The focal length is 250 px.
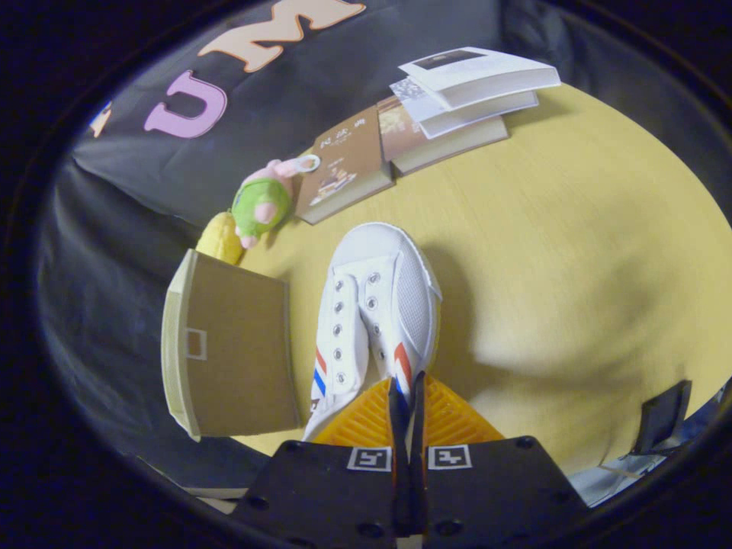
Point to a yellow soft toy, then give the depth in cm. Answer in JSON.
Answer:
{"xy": [222, 239], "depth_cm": 54.2}

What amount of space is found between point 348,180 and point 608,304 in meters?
0.355

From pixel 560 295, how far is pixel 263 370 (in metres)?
0.360

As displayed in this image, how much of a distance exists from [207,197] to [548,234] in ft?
3.590

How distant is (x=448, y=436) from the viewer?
0.247ft

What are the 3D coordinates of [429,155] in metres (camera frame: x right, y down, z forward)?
(0.076, -0.182, 0.287)

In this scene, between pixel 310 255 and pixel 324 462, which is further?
pixel 310 255

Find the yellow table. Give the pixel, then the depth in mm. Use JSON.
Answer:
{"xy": [571, 252], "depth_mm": 169}

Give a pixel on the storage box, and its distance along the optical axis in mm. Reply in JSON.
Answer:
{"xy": [235, 358], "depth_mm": 272}

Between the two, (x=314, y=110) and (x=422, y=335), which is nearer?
(x=422, y=335)

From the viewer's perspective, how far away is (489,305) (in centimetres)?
20.7

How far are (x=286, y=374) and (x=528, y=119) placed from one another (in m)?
0.541

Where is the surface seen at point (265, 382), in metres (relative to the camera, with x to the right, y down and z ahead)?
(-0.143, 0.162, 0.291)

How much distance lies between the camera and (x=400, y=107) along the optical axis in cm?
34.6

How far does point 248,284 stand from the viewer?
0.343 meters

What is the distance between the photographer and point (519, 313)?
7.39 inches

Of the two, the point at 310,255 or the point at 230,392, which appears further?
the point at 310,255

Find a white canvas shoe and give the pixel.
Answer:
(380, 305)

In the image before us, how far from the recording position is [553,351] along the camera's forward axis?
0.160m

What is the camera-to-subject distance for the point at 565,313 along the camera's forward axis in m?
0.161

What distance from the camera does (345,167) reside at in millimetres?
356
